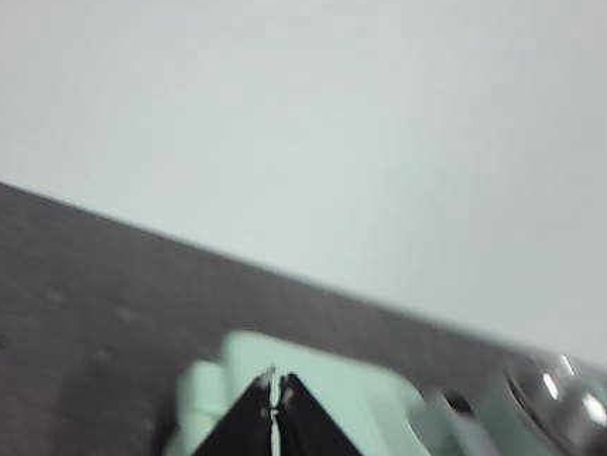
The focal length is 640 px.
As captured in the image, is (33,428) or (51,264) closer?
(33,428)

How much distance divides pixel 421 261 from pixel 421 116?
0.651ft

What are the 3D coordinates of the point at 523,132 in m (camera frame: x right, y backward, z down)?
(0.266, -0.797, -0.117)

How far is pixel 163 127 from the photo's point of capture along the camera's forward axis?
0.70m

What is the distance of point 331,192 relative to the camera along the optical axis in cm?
78.1

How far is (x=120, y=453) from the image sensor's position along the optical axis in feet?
1.39

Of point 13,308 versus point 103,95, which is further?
point 103,95

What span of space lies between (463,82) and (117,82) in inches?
15.29

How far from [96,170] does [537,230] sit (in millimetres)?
566

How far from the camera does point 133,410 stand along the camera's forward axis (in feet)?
1.53

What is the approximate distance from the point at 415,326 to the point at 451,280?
0.291 feet

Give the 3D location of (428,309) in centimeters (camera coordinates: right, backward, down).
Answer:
(17.2, -88.9, 11.3)

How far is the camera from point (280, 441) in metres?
0.11

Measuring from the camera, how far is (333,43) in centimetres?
70.2

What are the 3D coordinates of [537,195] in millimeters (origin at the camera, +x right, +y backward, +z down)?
(299, -841, -41)

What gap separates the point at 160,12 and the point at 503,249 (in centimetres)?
52.6

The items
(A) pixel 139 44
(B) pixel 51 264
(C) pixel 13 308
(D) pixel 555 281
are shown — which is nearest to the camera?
(C) pixel 13 308

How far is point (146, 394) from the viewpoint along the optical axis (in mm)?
489

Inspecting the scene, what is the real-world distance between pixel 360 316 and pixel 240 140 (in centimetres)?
25.9

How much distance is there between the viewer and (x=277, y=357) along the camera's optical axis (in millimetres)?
449

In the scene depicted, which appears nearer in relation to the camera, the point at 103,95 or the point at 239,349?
the point at 239,349

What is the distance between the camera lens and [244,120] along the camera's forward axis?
71.9cm

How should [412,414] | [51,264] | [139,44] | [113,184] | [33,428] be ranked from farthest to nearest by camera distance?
[113,184] → [139,44] → [51,264] → [412,414] → [33,428]
